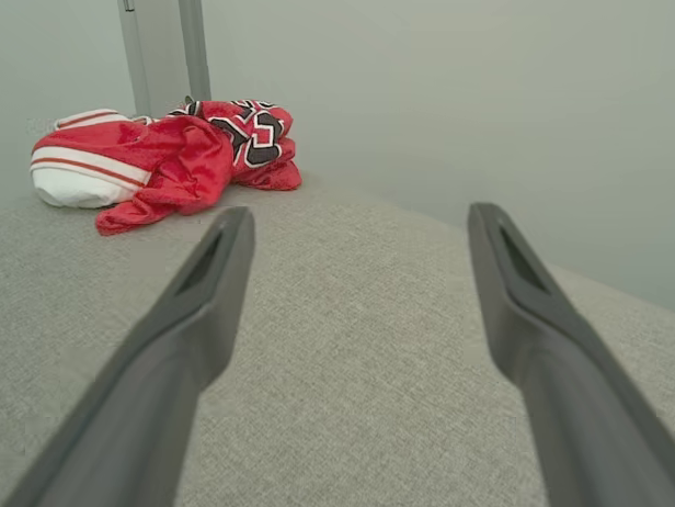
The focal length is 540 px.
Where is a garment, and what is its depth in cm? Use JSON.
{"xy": [144, 167], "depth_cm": 42.9}
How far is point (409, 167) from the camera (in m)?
0.775
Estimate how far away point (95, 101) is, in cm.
91.1
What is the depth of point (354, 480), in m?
0.218
